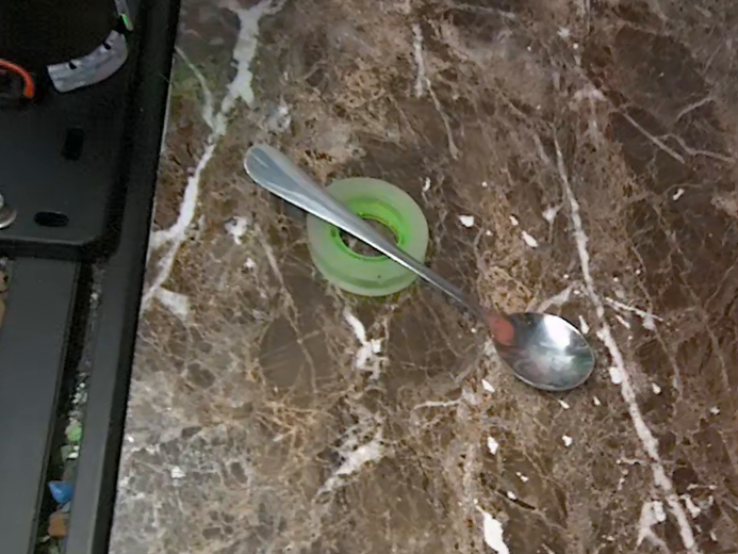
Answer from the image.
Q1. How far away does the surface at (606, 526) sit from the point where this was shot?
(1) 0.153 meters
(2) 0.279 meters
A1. 2

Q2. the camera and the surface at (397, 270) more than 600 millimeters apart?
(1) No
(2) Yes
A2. 1

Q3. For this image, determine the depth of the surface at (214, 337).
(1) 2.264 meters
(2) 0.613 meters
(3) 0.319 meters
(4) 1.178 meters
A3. 3

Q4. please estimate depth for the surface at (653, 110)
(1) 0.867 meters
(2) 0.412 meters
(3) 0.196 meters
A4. 2

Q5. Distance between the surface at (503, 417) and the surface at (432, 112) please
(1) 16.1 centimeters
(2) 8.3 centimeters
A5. 1

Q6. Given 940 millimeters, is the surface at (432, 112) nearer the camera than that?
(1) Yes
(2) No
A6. 1

